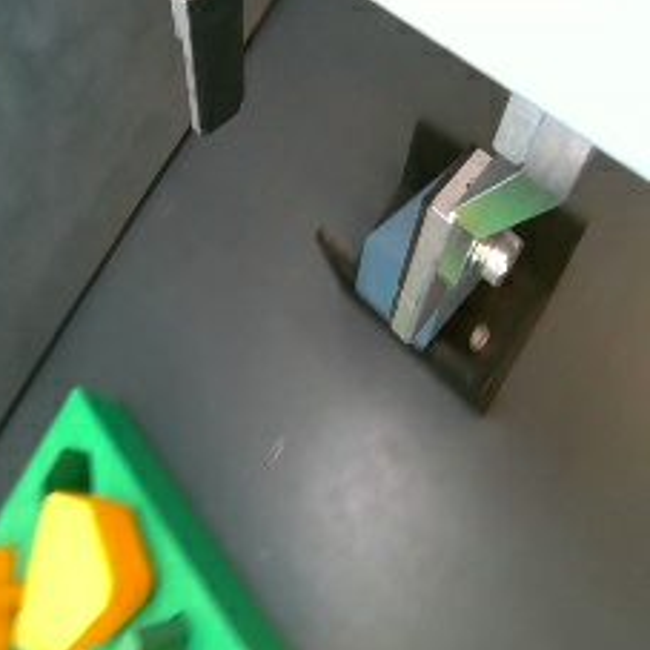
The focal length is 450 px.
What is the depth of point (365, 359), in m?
0.330
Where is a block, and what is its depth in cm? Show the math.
Location: (90, 571)
Opposite edges: (28, 567), (149, 592)
Span in pixels = sqrt((149 - 28)^2 + (592 - 567)^2) = 124 px
Real span: about 7.2 cm
Depth = focal length * real span / span in pixels = 450 * 7.2 / 124 = 26.1 cm
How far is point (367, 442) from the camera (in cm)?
31.4
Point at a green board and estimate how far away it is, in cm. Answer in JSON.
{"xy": [199, 582], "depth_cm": 28.0}
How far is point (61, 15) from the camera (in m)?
0.401
